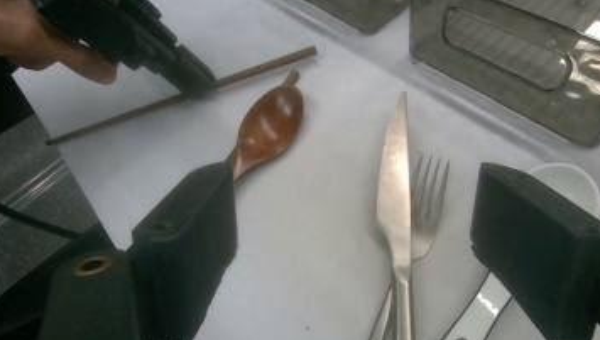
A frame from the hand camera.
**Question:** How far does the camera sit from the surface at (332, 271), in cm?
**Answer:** Somewhere near 22.3 cm.

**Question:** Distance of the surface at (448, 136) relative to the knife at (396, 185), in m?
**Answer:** About 0.062 m apart.

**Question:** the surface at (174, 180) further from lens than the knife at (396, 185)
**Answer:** Yes

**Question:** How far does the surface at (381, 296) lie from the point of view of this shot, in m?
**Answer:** The camera is 0.209 m from the surface at (381, 296).

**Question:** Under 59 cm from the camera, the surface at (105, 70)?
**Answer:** Yes

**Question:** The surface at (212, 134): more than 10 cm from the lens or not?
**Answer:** Yes

